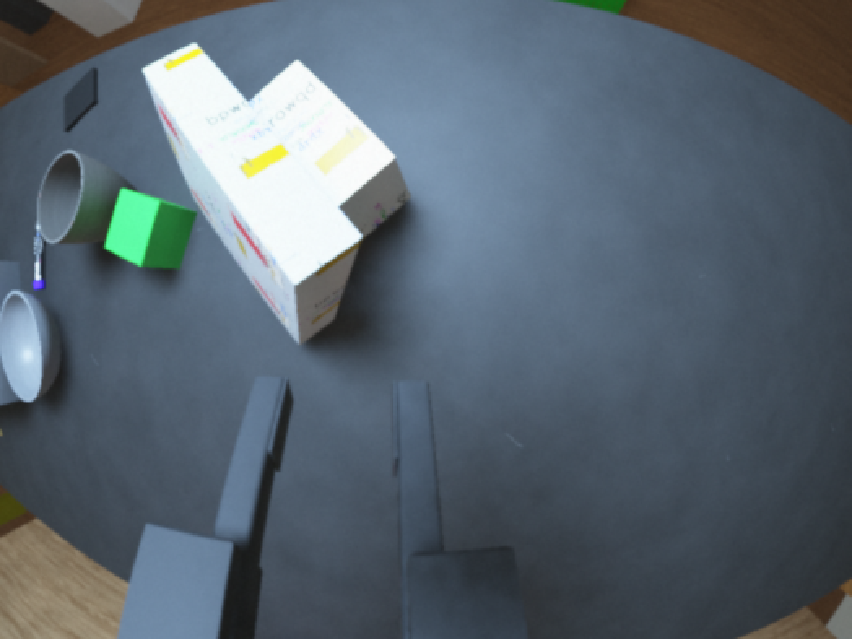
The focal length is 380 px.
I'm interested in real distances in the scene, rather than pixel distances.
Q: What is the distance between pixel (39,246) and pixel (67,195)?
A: about 129 millimeters
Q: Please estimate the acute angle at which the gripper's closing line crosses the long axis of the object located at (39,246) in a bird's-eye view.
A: about 85 degrees
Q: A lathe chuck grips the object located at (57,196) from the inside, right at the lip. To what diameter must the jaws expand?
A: about 71 millimeters
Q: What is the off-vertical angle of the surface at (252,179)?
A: about 62 degrees
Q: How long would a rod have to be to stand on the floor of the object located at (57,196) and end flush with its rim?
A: about 76 millimeters
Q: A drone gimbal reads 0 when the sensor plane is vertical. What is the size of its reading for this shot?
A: about 84 degrees
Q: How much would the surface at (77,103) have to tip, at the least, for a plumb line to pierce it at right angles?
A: about 1 degree
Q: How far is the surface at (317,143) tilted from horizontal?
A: about 0 degrees
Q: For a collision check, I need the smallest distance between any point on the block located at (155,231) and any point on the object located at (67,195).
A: about 10 millimeters
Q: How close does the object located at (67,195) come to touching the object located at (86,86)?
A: about 126 millimeters
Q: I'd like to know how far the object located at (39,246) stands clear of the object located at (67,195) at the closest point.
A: about 121 millimeters
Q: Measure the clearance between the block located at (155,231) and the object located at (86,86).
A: about 184 millimeters
